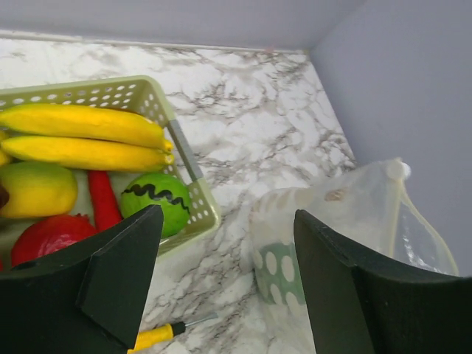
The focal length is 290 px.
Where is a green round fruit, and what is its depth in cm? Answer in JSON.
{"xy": [158, 188], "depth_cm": 32.0}
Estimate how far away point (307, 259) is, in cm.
12.2
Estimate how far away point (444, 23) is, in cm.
55.0
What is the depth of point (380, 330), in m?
0.062
